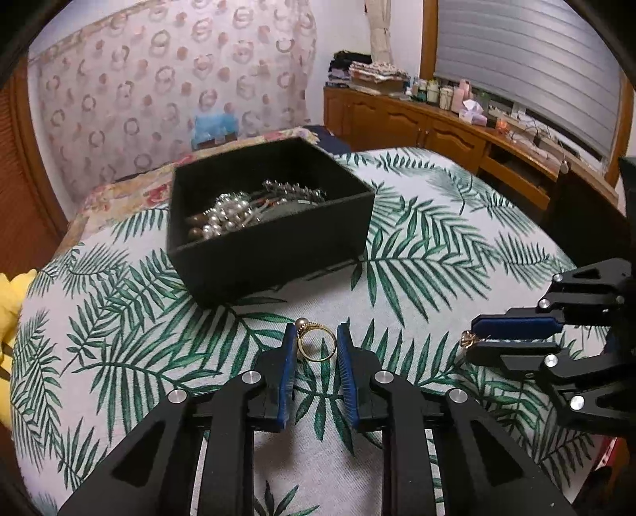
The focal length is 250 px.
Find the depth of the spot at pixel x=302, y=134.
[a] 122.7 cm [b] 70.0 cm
a
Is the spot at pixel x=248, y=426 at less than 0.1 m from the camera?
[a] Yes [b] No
a
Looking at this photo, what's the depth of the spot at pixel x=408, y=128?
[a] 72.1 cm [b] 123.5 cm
b
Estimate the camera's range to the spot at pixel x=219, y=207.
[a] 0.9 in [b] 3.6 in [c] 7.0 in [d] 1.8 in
c
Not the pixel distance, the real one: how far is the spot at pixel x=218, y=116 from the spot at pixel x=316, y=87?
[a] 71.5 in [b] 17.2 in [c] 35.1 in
c
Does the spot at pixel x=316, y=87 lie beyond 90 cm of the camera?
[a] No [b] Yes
b
